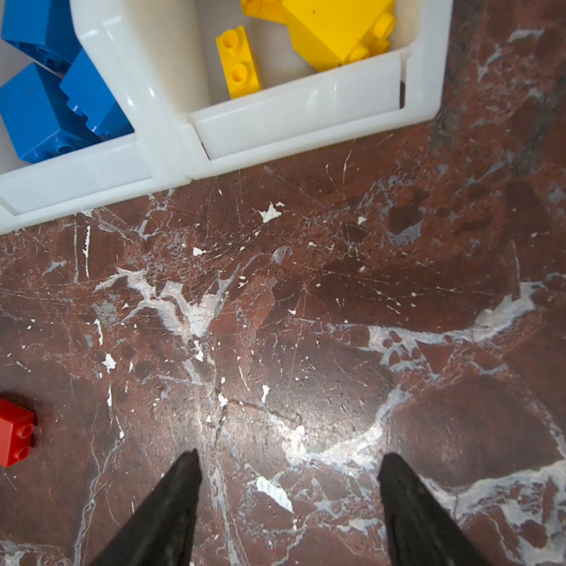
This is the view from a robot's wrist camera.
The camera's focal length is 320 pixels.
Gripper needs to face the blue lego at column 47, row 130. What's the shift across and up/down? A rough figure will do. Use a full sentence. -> In the wrist camera view, aligning the jaws with the blue lego at column 47, row 130 takes a move of 126 mm to the left and 79 mm up.
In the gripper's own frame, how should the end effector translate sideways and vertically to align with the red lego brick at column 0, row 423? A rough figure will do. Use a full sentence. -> Aligning the claw with the red lego brick at column 0, row 423 in gripper coordinates takes 192 mm to the left and 89 mm down.
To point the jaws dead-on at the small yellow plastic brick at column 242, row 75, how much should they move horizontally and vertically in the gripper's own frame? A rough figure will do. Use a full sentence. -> To line the gripper up with the small yellow plastic brick at column 242, row 75 in its own frame, it should move 20 mm to the left and 103 mm up.
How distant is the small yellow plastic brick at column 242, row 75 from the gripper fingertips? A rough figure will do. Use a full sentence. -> The distance from the fingertips to the small yellow plastic brick at column 242, row 75 is 162 mm.
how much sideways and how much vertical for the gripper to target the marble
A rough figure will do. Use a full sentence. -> Getting the TCP in line with the marble takes 103 mm to the right and 3 mm up.
